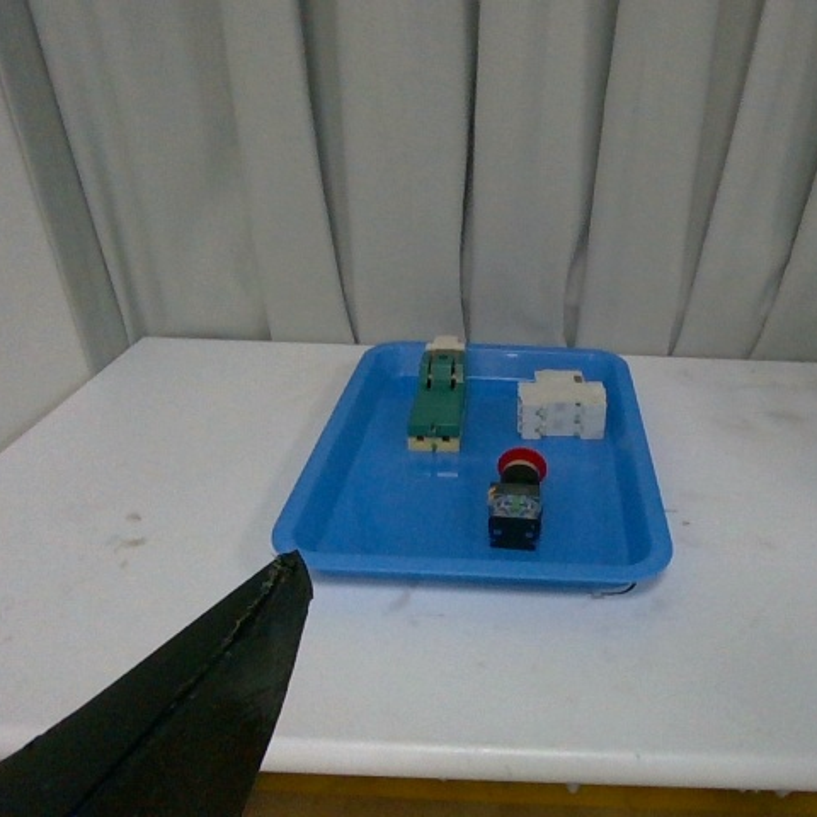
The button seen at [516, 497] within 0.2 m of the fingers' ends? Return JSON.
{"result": false}

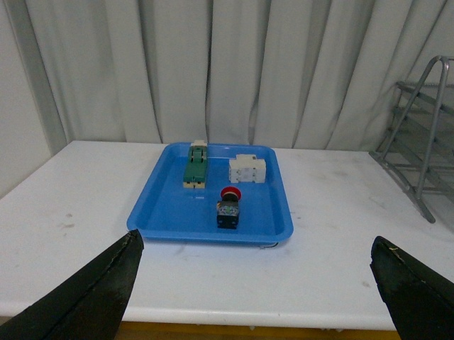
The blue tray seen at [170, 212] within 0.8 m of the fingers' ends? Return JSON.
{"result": true}

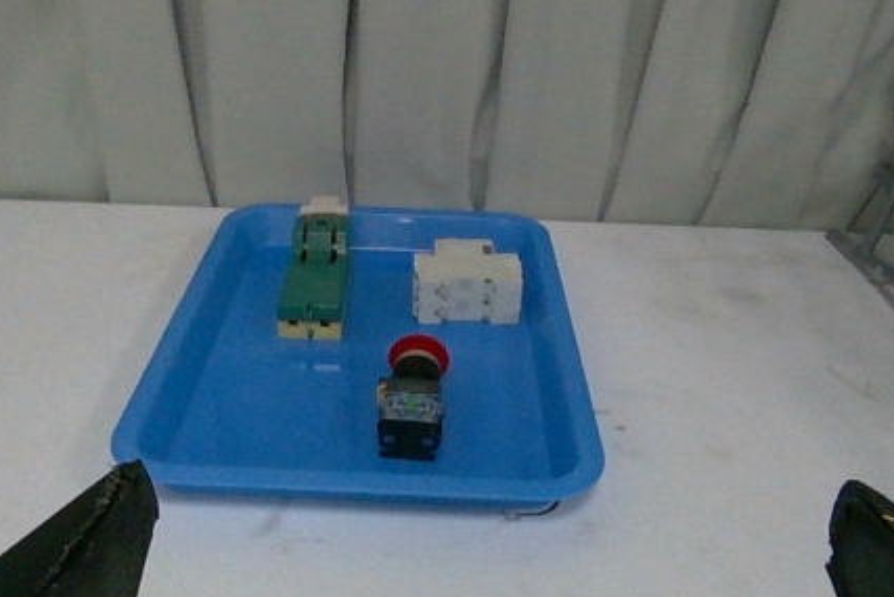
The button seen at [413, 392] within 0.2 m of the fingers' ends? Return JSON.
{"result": false}

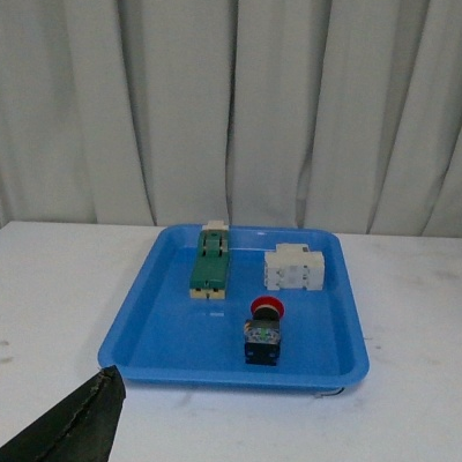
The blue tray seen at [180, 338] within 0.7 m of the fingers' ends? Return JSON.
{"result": true}

